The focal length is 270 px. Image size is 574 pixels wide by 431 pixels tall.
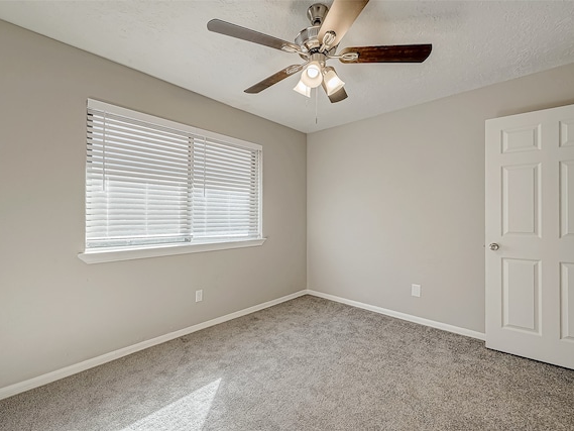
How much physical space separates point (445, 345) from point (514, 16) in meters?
2.60

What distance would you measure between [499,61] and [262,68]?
1.94 m

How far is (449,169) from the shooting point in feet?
9.50

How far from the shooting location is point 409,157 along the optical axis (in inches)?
124

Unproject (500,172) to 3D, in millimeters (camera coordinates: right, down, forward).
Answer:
(1907, -388, 2468)

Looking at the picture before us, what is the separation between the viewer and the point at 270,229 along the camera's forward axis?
3.62 metres

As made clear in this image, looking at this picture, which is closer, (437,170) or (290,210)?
(437,170)

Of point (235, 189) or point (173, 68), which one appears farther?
point (235, 189)

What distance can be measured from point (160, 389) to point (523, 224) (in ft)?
10.3

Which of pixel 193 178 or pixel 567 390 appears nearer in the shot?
pixel 567 390

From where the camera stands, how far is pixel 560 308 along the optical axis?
223 cm

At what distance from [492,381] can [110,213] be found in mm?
3225

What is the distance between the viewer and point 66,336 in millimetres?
1991

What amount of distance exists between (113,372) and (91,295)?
62 centimetres

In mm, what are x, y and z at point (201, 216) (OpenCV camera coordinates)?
(-924, 10, 2894)

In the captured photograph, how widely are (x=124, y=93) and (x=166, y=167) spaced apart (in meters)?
0.69

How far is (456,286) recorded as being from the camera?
2855 millimetres

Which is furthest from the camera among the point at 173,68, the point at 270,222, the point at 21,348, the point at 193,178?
the point at 270,222

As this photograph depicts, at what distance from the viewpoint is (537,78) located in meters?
2.43

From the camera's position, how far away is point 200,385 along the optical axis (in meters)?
1.91

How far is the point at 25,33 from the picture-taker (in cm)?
183

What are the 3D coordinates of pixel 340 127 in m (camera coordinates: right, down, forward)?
(0.74, -1.21, 3.77)

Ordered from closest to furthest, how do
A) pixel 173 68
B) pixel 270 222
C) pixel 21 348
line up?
pixel 21 348
pixel 173 68
pixel 270 222
